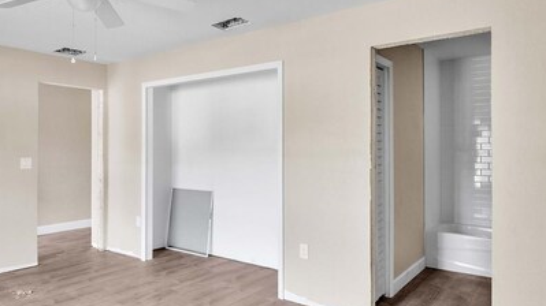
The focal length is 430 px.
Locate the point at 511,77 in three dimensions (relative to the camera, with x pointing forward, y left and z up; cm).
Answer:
(286, -141, 45)

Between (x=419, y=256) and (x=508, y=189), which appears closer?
(x=508, y=189)

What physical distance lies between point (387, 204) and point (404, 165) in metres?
0.58

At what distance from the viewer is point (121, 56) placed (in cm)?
480

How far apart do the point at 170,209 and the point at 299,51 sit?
2821 millimetres

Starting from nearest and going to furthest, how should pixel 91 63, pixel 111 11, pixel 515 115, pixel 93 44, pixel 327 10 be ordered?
pixel 111 11
pixel 515 115
pixel 327 10
pixel 93 44
pixel 91 63

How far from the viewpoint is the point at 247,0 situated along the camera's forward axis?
122 inches

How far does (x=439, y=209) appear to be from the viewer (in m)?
5.45

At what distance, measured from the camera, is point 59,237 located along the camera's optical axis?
5.89 metres

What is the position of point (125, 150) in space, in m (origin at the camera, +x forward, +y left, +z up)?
(5.06, 1.82, 0.03)

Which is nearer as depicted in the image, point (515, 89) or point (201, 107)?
point (515, 89)

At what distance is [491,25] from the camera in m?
2.93

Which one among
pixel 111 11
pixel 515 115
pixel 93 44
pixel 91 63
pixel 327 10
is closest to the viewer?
pixel 111 11

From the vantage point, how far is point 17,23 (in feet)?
11.2

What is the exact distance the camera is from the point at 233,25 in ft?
12.0

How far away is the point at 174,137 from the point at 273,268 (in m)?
2.11

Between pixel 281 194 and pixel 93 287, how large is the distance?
1.95 m

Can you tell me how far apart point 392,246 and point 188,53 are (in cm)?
272

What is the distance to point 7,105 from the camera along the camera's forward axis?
4190 mm

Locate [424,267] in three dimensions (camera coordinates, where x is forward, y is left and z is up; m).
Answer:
(4.91, -1.61, -1.25)

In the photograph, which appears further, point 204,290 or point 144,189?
point 144,189

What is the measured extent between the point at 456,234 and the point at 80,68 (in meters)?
4.67

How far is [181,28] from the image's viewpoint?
372cm
